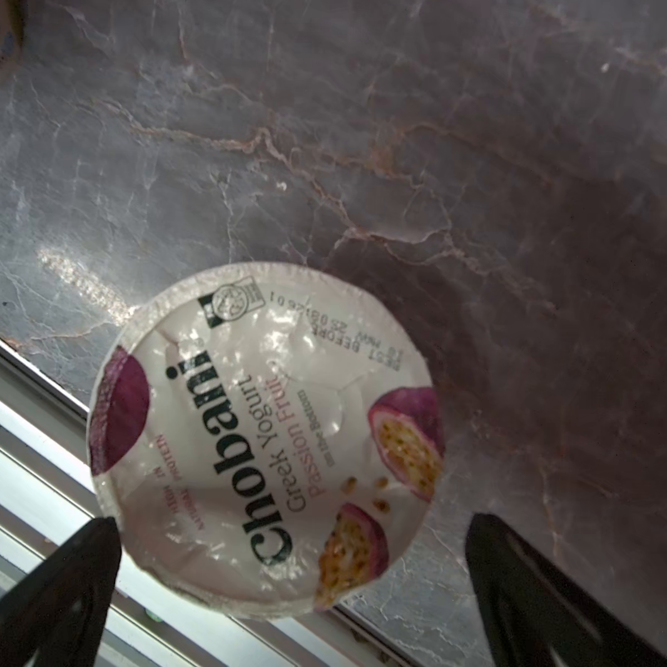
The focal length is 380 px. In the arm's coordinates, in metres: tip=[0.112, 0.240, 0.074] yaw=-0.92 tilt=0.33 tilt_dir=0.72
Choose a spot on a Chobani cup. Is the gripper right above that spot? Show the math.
Chobani cup: at (263, 439)
Spot straight below the gripper: (289, 540)
Offset right in the picture ≈ -0.006 m
Offset up in the picture ≈ 0.026 m
Picture right, in the arm's axes = (cos(yaw), sin(yaw)) = (cos(-0.92), sin(-0.92)) = (0.606, -0.796)
Picture up, in the arm's axes = (-sin(yaw), cos(yaw)) = (0.796, 0.606)
Move = offset right * picture right + offset up * picture up = -0.006 * (0.606, -0.796) + 0.026 * (0.796, 0.606) = (0.017, 0.021) m
New position = tip + move = (0.112, 0.240) + (0.017, 0.021) = (0.129, 0.261) m
Distance to move = sqrt(0.017^2 + 0.021^2) = 0.027 m
Lined up (within 0.02 m)? 0.027 >= 0.02, so no
